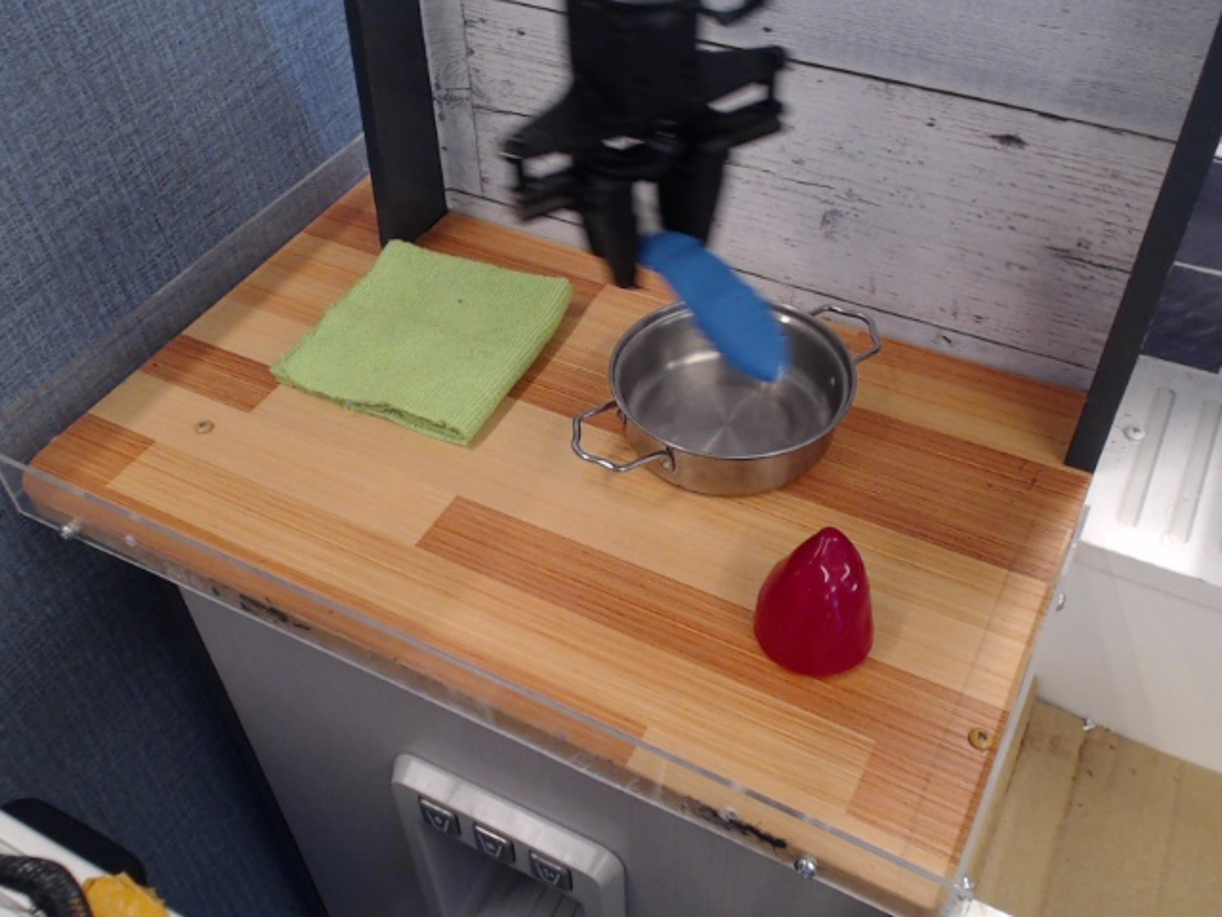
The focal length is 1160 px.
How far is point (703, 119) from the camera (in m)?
0.392
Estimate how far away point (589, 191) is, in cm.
39.0
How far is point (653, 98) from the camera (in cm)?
36.8
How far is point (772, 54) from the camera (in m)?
0.395
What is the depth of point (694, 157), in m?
0.393
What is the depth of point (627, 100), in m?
0.364
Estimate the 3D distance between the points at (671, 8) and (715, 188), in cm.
7.8
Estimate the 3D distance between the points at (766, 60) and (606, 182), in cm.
7.1
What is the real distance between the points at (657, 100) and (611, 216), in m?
0.042
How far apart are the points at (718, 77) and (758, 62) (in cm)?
1.6
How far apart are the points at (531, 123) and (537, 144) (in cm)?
1.2
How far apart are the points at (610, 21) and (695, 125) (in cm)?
5.6
